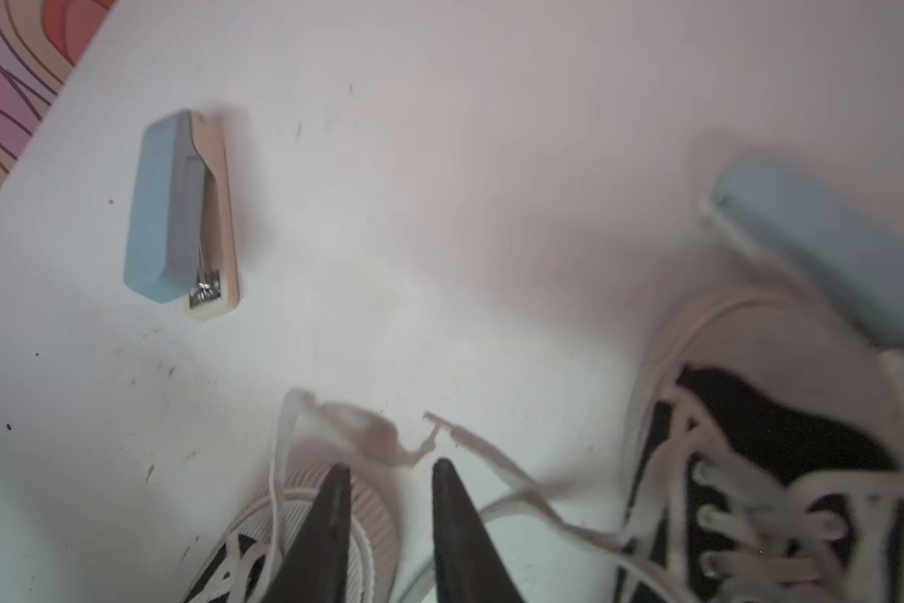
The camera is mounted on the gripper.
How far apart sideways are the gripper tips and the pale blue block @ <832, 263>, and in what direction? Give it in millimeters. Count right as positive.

+190

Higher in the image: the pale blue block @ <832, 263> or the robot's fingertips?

the pale blue block @ <832, 263>

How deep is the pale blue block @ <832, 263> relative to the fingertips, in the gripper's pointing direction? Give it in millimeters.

91

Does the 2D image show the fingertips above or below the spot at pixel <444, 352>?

below

